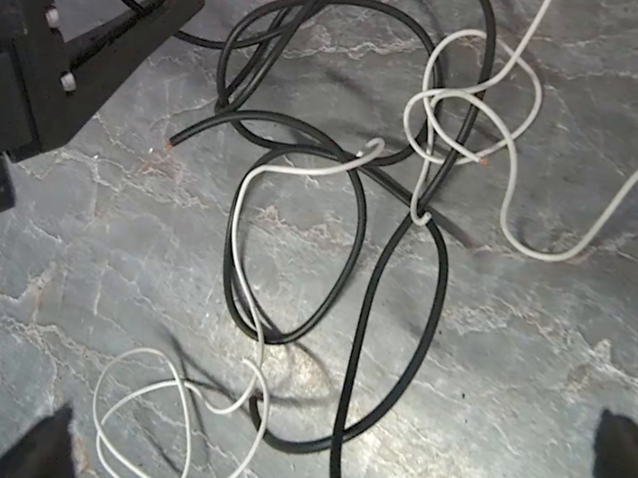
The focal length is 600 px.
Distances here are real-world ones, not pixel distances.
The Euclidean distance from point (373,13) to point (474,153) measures 6.6 cm.
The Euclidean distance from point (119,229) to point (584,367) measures 19.8 cm.
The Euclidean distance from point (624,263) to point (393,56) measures 10.3 cm.
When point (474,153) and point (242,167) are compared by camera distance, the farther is point (242,167).
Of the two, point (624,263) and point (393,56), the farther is point (393,56).
